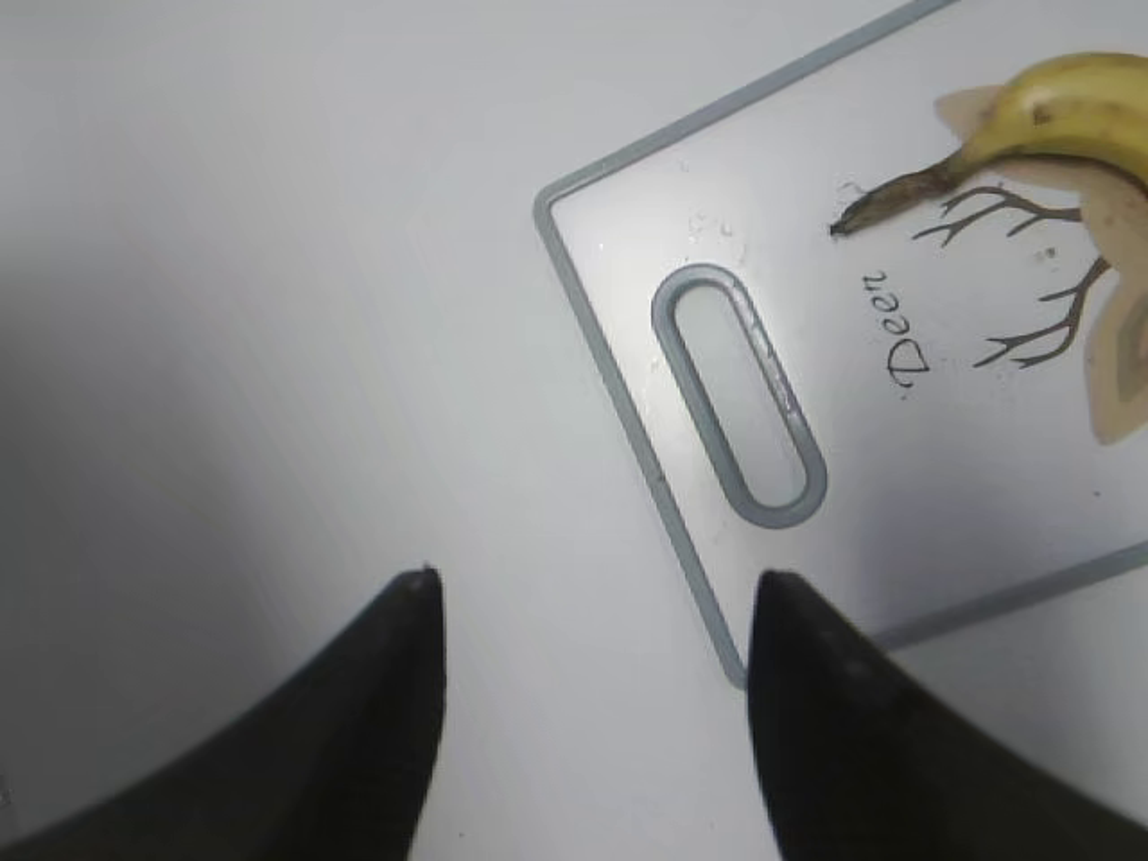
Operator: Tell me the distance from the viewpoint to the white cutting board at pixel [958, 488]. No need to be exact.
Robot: 332 mm
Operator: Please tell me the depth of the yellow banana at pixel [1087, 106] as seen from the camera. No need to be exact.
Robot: 296 mm
